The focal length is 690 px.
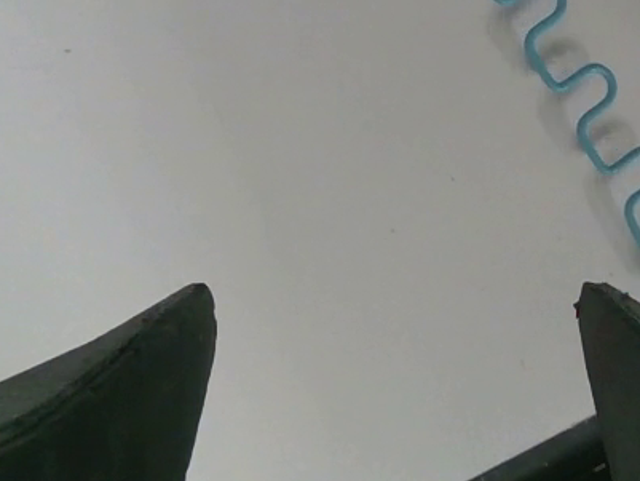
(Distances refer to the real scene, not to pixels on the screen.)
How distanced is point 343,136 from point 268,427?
127 mm

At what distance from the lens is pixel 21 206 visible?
0.881 ft

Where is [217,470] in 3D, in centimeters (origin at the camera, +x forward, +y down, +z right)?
(28.8, 9.3, -4.0)

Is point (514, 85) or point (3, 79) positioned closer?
point (3, 79)

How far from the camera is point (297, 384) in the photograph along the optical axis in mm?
296

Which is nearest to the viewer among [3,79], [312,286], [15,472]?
[15,472]

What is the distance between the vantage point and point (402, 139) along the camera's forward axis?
0.305m

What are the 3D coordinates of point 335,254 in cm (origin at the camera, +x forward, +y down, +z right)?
(29.8, 0.6, 0.8)

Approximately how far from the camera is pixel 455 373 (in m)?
0.314

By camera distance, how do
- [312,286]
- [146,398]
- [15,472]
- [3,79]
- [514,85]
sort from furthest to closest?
[514,85]
[312,286]
[3,79]
[146,398]
[15,472]

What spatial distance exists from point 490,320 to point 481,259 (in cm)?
2.9

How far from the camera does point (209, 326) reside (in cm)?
15.1

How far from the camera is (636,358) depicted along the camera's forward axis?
10.9 centimetres

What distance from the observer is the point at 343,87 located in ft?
0.976

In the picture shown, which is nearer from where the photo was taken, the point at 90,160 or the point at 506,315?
the point at 90,160

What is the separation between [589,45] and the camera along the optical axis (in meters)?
0.328

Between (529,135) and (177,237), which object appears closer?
(177,237)

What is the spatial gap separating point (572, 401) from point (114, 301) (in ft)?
0.715

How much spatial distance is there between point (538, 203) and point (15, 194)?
0.737 ft

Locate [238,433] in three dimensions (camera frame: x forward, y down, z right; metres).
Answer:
(0.290, 0.079, -0.032)

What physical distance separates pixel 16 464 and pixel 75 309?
0.670 feet

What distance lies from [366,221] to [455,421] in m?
0.102

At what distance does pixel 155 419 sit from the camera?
0.118m
